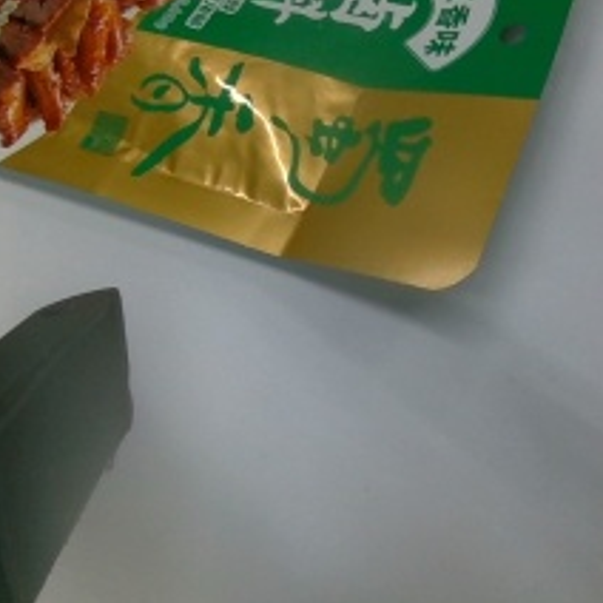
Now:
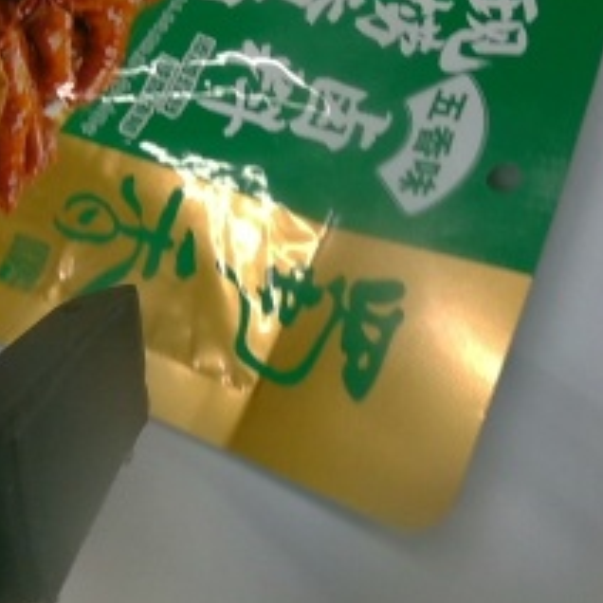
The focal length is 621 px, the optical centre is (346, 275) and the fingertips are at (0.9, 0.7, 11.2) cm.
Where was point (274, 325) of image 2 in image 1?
[321, 163]
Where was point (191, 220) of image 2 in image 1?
[249, 88]
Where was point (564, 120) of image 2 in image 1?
out of view
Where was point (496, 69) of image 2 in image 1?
out of view
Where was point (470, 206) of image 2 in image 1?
[485, 58]
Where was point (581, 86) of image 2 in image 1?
out of view
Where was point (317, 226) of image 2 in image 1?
[355, 87]
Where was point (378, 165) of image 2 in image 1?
[406, 39]
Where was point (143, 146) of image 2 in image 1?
[206, 36]
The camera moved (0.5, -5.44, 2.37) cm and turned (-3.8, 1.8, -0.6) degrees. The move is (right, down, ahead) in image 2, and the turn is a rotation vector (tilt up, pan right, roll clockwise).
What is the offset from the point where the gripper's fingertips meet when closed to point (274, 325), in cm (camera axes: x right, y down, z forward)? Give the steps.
Match in image 1: (321, 163)
Lens distortion: small
Corrected for the turn = (321, 163) rotated by (3.8, -1.8, 0.6) degrees = (302, 119)
Disparity in y = 119 - 325 = -206 px
Pixels from centre = 119 - 275 = -156 px
Depth = (focal length · move down - pixels from centre · move ahead) / disparity = (621 · (-5.44) - (-156) · 2.37) / (-206) = (-3378.24 - (-369.72)) / (-206) = -3008.52 / (-206) = 14.6 cm
Right of the camera = (x - centre x) · depth / focal length = (274 - 346) · 14.6 / 621 = -1.7 cm
Down from the camera = (y - centre y) · depth / focal length = (325 - 275) · 14.6 / 621 = 1.2 cm
From the fingertips = (right, down, depth) - fingertips = (-1.7, 1.2, 14.6) - (0.9, 0.7, 11.2) = (-2.6, 0.5, 3.4) cm
Between the fingers? no
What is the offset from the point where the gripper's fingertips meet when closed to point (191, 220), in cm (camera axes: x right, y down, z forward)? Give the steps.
Match in image 1: (249, 88)
Lens distortion: small
Corrected for the turn = (249, 88) rotated by (3.8, -1.8, 0.6) degrees = (229, 40)
Disparity in y = 40 - 220 = -180 px
Pixels from centre = 40 - 275 = -235 px
Depth = (focal length · move down - pixels from centre · move ahead) / disparity = (621 · (-5.44) - (-235) · 2.37) / (-180) = (-3378.24 - (-556.95)) / (-180) = -2821.29 / (-180) = 15.7 cm
Right of the camera = (x - centre x) · depth / focal length = (191 - 346) · 15.7 / 621 = -3.9 cm
Down from the camera = (y - centre y) · depth / focal length = (220 - 275) · 15.7 / 621 = -1.4 cm
From the fingertips = (right, down, depth) - fingertips = (-3.9, -1.4, 15.7) - (0.9, 0.7, 11.2) = (-4.8, -2.1, 4.5) cm
Between the fingers? no
